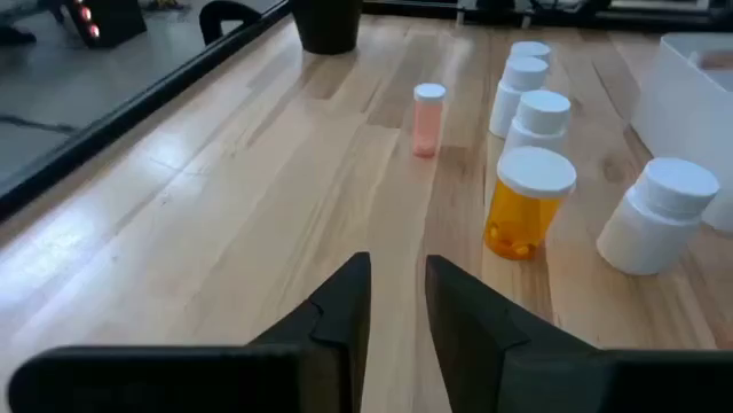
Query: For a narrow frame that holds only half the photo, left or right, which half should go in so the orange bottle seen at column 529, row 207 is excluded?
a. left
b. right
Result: a
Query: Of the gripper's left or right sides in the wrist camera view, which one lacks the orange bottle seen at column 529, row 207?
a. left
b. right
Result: a
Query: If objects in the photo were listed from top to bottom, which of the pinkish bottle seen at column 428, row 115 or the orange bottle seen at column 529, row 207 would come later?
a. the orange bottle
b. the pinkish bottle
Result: a
